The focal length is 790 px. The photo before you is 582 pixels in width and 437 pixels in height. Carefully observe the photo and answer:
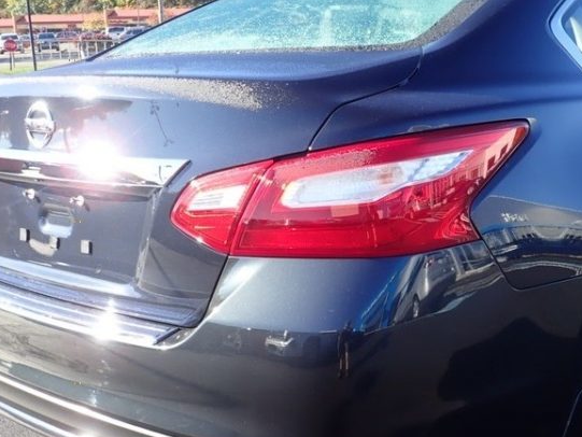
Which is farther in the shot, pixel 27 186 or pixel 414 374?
pixel 27 186

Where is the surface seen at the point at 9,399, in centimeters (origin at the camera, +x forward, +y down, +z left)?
(215, 48, 74)

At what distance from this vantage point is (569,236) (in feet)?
6.40

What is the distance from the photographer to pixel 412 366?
1621 mm

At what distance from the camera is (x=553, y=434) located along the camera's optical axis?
1.99 metres

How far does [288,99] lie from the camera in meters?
1.75

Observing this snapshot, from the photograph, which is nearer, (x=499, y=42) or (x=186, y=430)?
(x=186, y=430)

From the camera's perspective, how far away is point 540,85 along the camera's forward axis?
2051 mm

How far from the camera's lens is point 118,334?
1.84 m

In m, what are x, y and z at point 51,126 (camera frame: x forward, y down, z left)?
(2.06, -0.23, 0.60)

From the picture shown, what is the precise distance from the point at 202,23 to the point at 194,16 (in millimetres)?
221

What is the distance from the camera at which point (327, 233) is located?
5.38ft

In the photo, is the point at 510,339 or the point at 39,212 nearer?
the point at 510,339

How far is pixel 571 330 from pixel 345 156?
799 millimetres

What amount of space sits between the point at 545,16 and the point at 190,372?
144 cm

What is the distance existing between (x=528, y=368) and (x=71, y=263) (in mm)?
1171

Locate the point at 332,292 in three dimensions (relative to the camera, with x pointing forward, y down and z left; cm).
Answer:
(160, 15, -9)

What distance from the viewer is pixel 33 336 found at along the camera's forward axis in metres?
2.02

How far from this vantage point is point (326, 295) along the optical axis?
1.60 m

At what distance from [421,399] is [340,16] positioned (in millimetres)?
1378

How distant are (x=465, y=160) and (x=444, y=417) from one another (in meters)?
0.57
